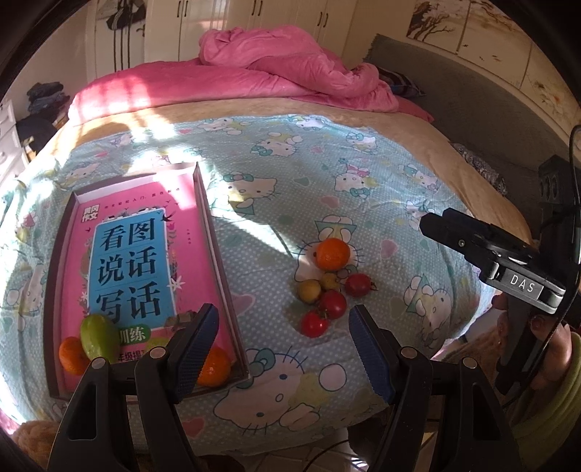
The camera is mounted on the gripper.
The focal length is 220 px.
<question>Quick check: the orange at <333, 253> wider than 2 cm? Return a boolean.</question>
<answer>true</answer>
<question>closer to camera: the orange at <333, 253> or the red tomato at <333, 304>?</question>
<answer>the red tomato</answer>
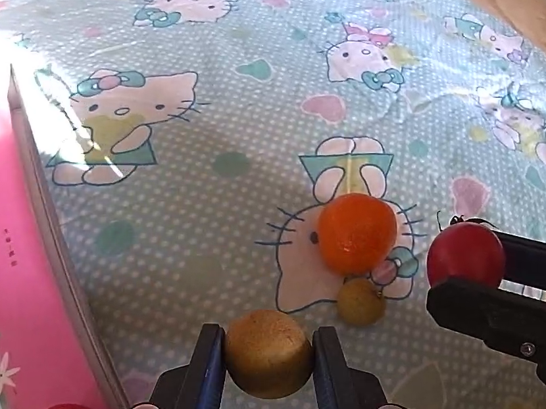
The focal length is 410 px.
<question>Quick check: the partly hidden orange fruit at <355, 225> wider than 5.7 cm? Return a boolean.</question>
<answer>false</answer>
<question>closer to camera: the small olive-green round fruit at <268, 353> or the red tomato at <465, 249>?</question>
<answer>the small olive-green round fruit</answer>
